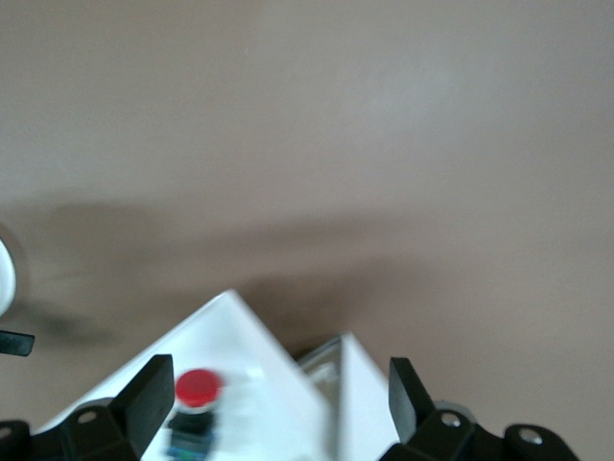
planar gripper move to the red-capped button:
7.7 centimeters left; 8.1 centimeters down
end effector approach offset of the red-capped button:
12.8 centimeters
